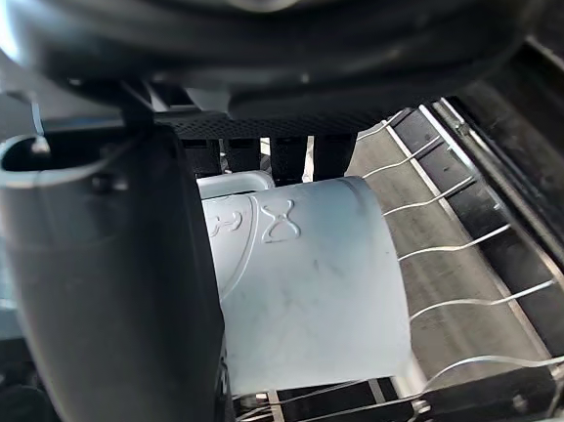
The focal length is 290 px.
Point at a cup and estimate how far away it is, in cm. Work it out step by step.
Location: (315, 289)
Edge pixels: (293, 185), (325, 384)
Size in pixels = sqrt((325 - 293)^2 + (384 - 185)^2) = 202 px
Actual size ≈ 6.3 cm
Depth = focal length * actual size / size in pixels = 290 * 6.3 / 202 = 9.0 cm
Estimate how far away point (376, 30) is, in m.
0.05
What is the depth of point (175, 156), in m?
0.06
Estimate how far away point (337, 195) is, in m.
0.10
